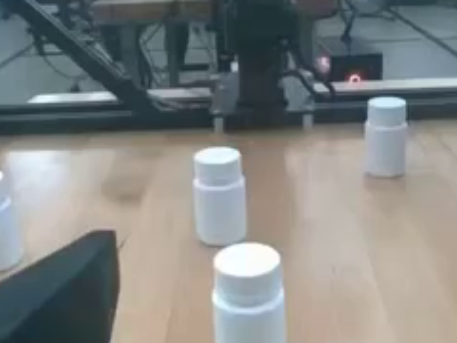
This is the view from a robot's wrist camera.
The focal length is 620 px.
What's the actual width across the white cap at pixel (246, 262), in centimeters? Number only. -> 3
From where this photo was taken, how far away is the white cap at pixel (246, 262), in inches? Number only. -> 13
